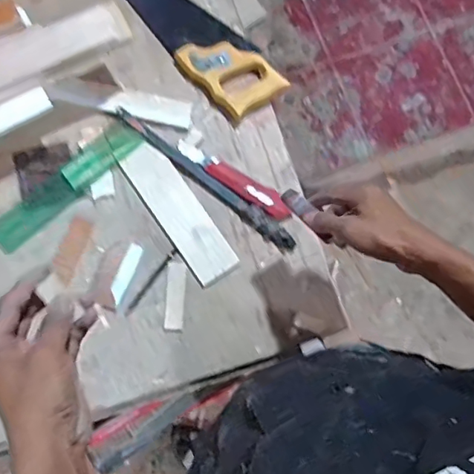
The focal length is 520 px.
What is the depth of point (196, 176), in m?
0.719
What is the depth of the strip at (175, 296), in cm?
69.7
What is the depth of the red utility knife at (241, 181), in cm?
72.8
